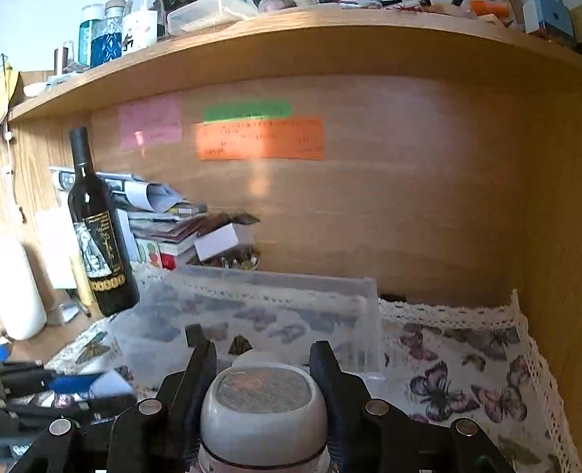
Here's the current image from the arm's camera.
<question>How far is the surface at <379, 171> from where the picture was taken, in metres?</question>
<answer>Roughly 0.430 m.</answer>
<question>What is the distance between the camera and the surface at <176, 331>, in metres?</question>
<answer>I'd say 0.369 m.</answer>
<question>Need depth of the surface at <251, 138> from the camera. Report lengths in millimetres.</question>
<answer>Roughly 462 mm.</answer>
